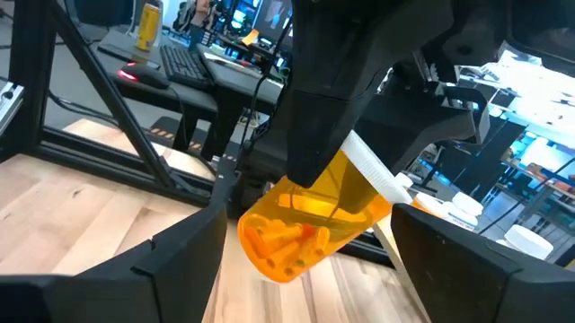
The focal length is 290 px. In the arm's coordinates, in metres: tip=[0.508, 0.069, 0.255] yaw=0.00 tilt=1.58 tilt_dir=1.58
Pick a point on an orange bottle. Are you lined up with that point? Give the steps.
Orange bottle: pixel (309, 223)
Going straight down, the gripper lands at: (313, 211)
Gap right in the image ≈ 0.006 m
Gap up in the image ≈ 0.015 m, after correcting for the viewing angle (in raw pixels, the point is below the landing spot)
Image right, in the arm's axes = (cos(yaw), sin(yaw)) = (cos(0.00), sin(0.00)) = (1.000, 0.000)
Image up, in the arm's axes = (-sin(yaw), cos(yaw)) = (0.000, 1.000)
Move = gap right * image right + gap up * image up = 0.006 * (1.000, 0.000) + 0.015 * (0.000, 1.000) = (0.006, 0.015) m
New position = tip + move = (0.508, 0.069) + (0.006, 0.015) = (0.514, 0.084) m
Distance to move = sqrt(0.006^2 + 0.015^2) = 0.016 m
Lined up (within 0.02 m)? 0.016 < 0.02, so yes
